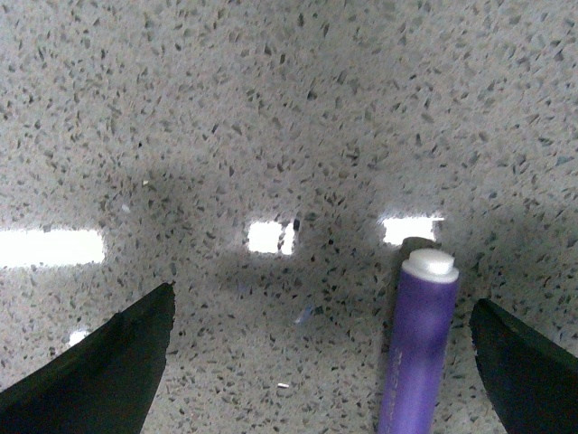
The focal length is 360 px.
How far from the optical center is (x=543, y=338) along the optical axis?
8.3cm

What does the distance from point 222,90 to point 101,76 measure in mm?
37

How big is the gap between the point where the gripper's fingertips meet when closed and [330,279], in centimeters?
1.0

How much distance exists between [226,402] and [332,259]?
61 millimetres

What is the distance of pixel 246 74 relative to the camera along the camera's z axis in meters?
0.102

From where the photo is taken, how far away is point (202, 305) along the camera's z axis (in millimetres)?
116

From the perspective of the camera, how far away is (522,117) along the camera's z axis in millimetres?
97

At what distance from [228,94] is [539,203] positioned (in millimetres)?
93

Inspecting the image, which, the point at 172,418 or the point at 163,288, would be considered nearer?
the point at 163,288

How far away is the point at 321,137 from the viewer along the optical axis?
103 millimetres

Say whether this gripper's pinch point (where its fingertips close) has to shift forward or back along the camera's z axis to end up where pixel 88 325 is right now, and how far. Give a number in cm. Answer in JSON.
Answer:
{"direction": "forward", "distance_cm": 1.9}

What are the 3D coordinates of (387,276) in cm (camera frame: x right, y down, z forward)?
(3.0, 1.6, 10.9)

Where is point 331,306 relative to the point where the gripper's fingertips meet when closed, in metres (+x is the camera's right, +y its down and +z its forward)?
(0.005, 0.005, 0.010)

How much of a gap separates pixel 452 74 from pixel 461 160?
0.023 meters

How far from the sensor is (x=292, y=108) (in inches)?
4.03

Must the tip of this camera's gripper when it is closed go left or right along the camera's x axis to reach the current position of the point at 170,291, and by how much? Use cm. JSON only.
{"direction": "left", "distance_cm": 4.1}

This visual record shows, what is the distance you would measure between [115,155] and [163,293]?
1.84 inches

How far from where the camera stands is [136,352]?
0.077 meters

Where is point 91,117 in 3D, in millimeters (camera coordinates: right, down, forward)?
(-59, -31, 108)

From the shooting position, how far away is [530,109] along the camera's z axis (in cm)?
9.6

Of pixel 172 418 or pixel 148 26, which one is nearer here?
pixel 148 26

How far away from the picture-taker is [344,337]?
11.3 cm

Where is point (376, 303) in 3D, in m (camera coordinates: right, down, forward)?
(0.027, 0.025, 0.110)

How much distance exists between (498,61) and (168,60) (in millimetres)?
91
